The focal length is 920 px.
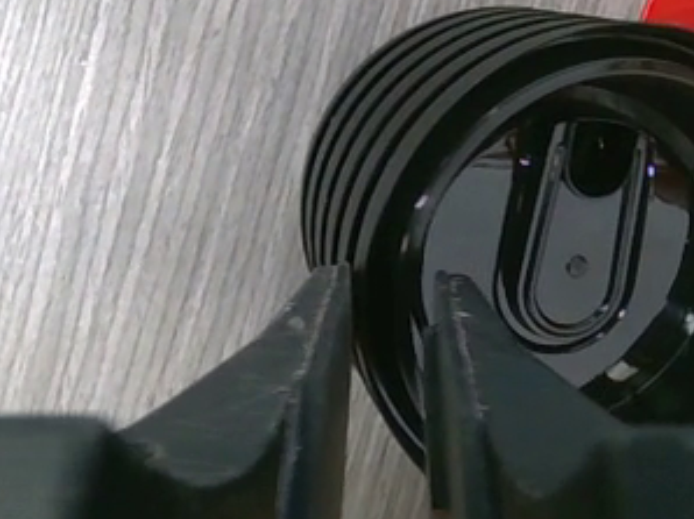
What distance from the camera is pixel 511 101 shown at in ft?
0.47

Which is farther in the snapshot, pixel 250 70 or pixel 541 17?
pixel 250 70

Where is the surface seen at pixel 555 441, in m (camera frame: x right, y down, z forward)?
(0.018, 0.016, 0.080)

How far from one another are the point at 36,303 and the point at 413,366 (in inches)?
4.08

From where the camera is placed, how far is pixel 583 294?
0.556 feet

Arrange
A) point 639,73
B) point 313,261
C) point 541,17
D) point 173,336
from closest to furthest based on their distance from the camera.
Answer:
1. point 639,73
2. point 541,17
3. point 313,261
4. point 173,336

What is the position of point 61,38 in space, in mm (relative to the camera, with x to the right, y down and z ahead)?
(-64, -50, 205)

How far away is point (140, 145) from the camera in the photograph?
211 mm

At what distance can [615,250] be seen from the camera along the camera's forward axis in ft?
0.55

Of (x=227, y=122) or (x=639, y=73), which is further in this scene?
(x=227, y=122)

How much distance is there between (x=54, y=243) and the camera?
0.21 m

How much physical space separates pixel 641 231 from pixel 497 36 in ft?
0.15

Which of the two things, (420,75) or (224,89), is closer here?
(420,75)

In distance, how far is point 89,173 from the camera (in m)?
0.21

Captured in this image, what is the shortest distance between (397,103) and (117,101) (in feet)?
0.25

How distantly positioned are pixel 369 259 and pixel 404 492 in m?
0.11

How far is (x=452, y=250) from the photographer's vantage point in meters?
0.16

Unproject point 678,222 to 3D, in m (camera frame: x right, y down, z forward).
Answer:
(0.064, -0.007, 0.172)

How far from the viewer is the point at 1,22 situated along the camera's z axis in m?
0.20

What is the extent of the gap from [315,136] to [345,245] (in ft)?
0.16

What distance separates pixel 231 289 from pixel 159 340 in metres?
0.02

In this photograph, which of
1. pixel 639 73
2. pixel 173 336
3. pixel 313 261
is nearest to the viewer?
pixel 639 73

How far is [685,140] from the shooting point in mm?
162
